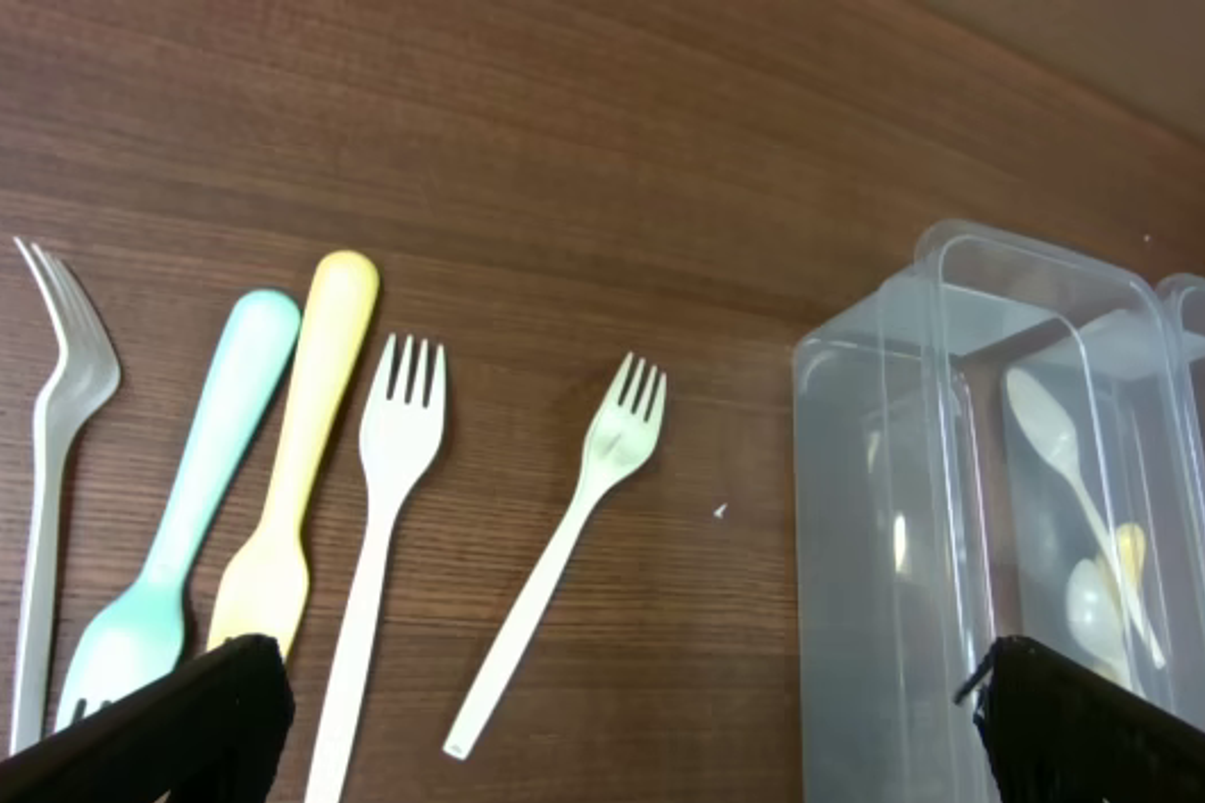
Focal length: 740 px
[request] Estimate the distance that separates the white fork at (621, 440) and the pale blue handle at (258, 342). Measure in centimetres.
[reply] I'd say 13.3 cm.
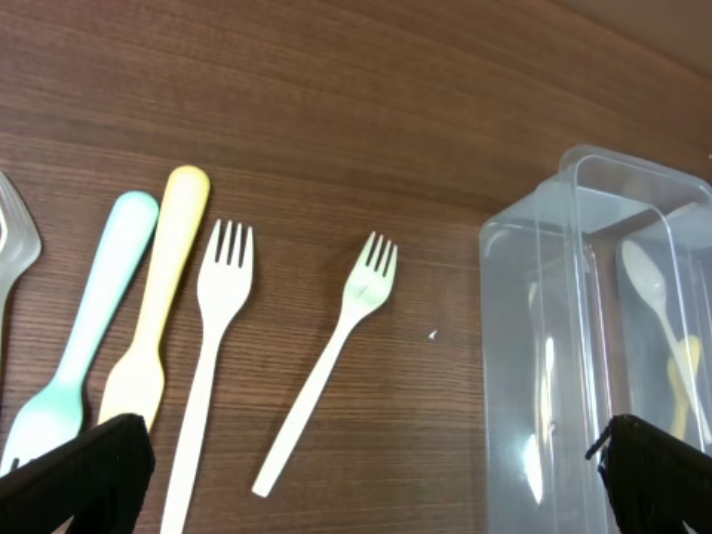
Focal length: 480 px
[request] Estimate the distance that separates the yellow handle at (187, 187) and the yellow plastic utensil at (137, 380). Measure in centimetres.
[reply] I'd say 10.4 cm.
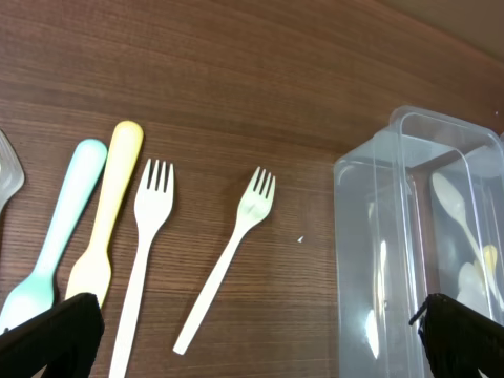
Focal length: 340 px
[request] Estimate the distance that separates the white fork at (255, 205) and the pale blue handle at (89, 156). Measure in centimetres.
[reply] I'd say 13.3 cm.
